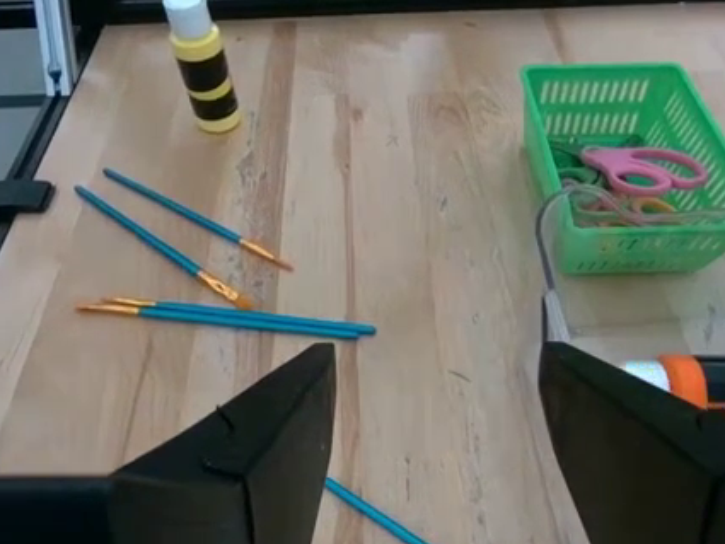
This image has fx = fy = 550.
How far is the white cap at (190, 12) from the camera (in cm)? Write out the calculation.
Physical size ≈ 2.7 cm
Edge pixels: (167, 20), (206, 7)
Apparent size = √((206 − 167)² + (20 − 7)²) = 41 px
Distance from the camera = focal length × physical size / apparent size = 550 × 2.7 / 41 = 36.2 cm
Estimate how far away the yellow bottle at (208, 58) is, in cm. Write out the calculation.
Physical size ≈ 3.2 cm
Edge pixels: (179, 66), (224, 54)
Apparent size = √((224 − 179)² + (66 − 54)²) = 47 px
Distance from the camera = focal length × physical size / apparent size = 550 × 3.2 / 47 = 37.4 cm
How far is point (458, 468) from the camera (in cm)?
27.3
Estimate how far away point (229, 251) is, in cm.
35.9
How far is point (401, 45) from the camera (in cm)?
49.8
